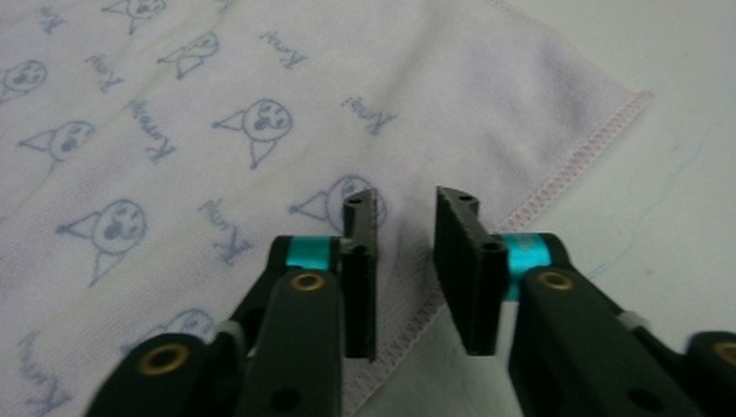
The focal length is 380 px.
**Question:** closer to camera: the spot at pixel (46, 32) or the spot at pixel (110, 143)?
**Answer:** the spot at pixel (110, 143)

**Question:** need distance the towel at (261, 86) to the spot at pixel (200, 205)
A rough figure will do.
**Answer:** 54 millimetres

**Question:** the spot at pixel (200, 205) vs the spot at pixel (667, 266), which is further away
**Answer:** the spot at pixel (200, 205)

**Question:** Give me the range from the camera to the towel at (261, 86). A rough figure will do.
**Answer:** 148 millimetres

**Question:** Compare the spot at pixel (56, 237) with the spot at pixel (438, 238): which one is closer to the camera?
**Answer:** the spot at pixel (438, 238)

